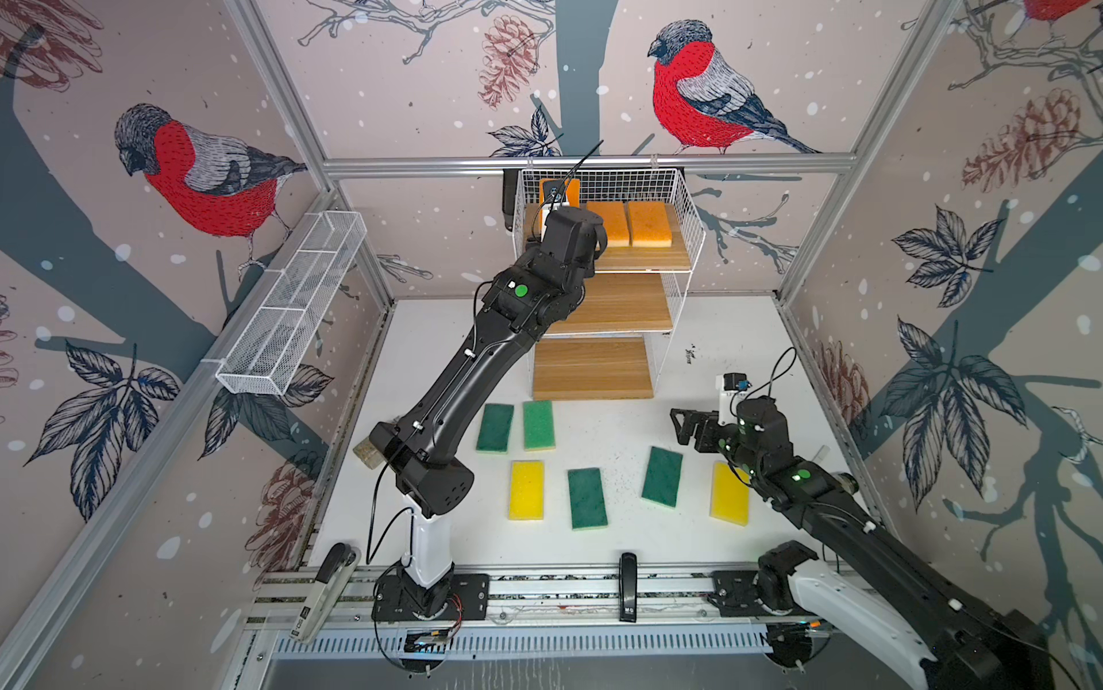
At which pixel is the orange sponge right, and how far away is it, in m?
(650, 226), 0.745 m
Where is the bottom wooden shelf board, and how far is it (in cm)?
(565, 369), 105.9 cm
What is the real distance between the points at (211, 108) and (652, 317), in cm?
84.2
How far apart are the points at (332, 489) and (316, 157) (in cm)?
71.4
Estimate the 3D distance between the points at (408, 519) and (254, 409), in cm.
42.2
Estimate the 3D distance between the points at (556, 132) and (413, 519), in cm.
80.9
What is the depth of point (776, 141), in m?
0.93
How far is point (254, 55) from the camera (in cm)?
76.3
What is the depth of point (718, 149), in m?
0.95
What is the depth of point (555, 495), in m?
0.87
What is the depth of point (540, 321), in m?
0.49
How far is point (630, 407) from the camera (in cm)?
100.0
